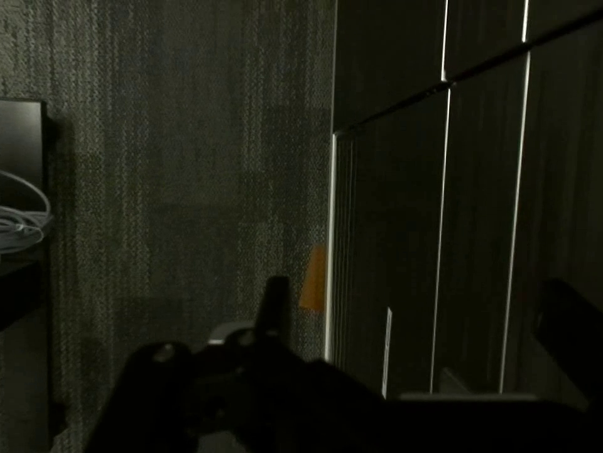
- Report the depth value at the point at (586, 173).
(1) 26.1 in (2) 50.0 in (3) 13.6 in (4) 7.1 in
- 4
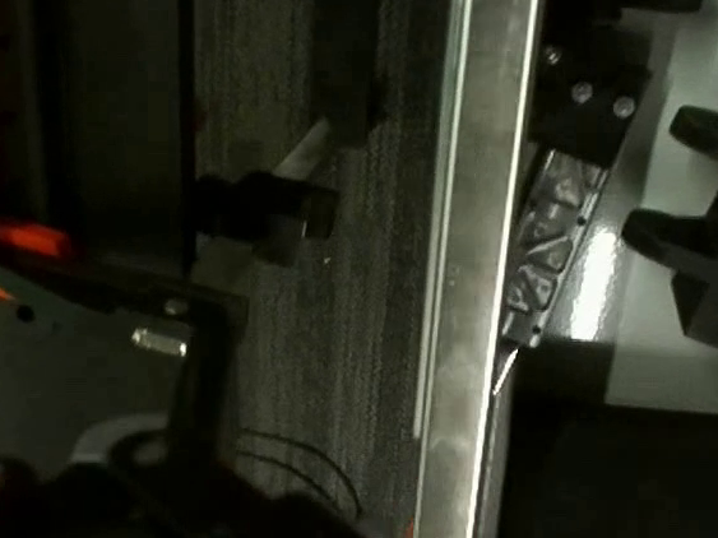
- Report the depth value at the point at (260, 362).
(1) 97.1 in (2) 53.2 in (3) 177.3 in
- 2
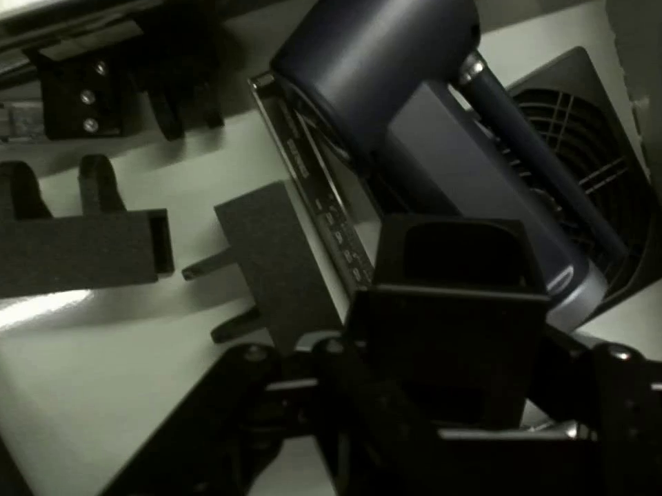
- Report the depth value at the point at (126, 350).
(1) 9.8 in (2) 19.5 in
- 1
